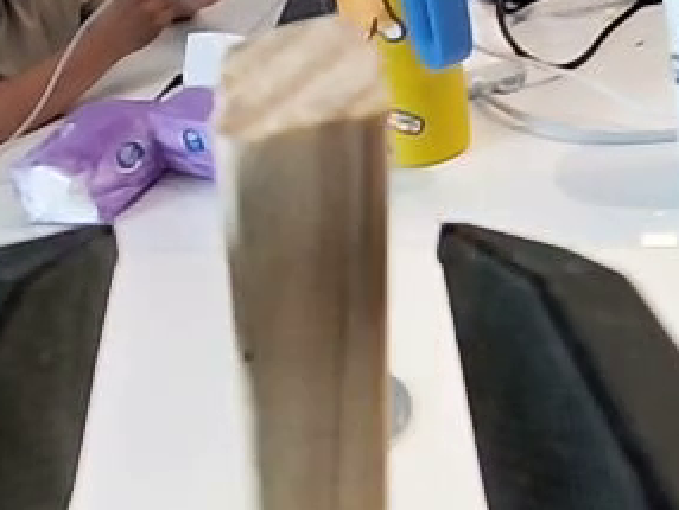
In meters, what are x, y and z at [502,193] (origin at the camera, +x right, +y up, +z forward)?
(0.106, 0.041, 0.489)

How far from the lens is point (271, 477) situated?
0.319 ft

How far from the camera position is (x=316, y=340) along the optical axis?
90 millimetres

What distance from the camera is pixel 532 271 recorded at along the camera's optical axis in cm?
8.1

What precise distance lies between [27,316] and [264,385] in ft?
0.103

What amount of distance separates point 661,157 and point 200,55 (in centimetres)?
36.5

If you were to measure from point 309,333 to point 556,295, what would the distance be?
0.029m

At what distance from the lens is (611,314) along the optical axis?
0.073m

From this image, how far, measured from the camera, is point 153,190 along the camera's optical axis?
2.065 ft

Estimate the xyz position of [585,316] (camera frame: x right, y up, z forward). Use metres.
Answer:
(0.023, -0.006, 0.072)

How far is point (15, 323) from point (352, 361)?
41 mm

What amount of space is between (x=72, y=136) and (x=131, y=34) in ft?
1.035

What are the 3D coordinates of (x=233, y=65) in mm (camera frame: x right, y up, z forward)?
(-14, 26, 95)

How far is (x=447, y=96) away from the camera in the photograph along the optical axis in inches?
20.37

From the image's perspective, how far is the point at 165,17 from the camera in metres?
0.877

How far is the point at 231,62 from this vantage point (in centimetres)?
9.6

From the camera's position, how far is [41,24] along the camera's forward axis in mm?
1085

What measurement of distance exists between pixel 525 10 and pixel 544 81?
177 millimetres
